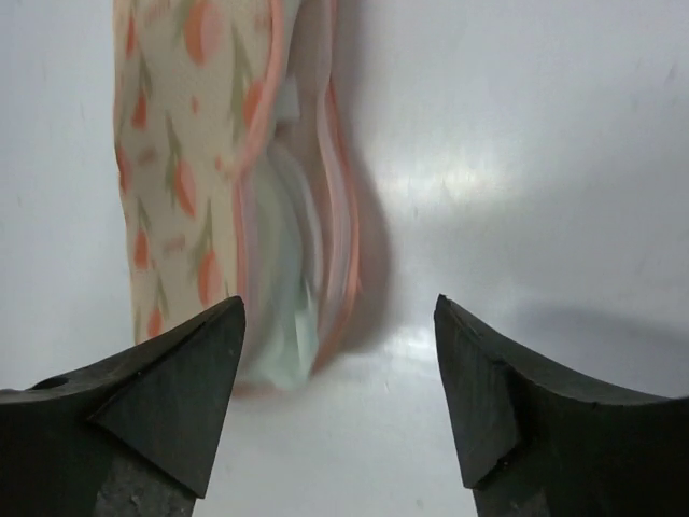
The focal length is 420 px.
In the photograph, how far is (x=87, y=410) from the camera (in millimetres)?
64

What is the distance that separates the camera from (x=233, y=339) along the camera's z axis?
138 millimetres

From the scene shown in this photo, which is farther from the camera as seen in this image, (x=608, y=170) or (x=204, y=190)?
(x=204, y=190)

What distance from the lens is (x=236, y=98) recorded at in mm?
198

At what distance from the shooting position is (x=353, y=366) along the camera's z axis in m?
0.231

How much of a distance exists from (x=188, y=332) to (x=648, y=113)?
0.569 feet

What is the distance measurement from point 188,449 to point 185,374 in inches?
0.75

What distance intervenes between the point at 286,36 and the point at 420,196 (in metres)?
0.095

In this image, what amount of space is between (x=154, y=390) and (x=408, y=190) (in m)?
0.152

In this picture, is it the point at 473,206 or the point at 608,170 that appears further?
the point at 473,206

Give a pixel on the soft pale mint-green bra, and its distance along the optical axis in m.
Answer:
(285, 334), 0.221 m

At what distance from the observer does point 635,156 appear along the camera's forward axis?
0.157 metres

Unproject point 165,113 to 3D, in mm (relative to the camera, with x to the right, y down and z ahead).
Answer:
(-100, -76, 223)

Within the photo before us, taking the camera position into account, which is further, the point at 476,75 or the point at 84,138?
the point at 84,138

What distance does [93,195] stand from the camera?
370 mm

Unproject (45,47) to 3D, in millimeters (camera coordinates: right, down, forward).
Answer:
(-296, -200, 403)

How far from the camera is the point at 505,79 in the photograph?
180mm

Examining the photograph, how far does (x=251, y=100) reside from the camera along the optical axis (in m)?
0.195
